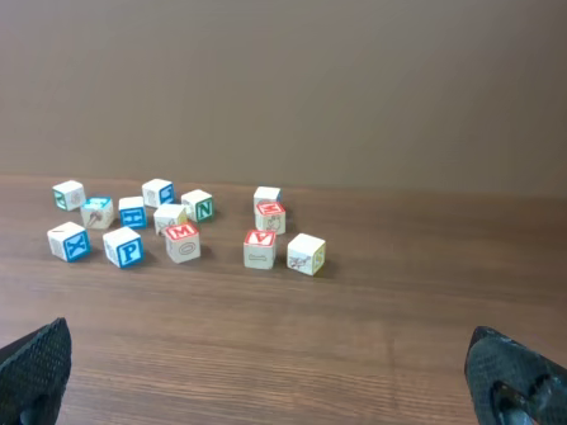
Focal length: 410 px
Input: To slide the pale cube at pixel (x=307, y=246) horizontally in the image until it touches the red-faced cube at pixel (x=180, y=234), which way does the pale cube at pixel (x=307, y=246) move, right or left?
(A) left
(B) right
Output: (A)
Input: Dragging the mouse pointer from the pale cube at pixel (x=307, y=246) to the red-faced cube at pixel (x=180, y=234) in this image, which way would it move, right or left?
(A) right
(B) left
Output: (B)
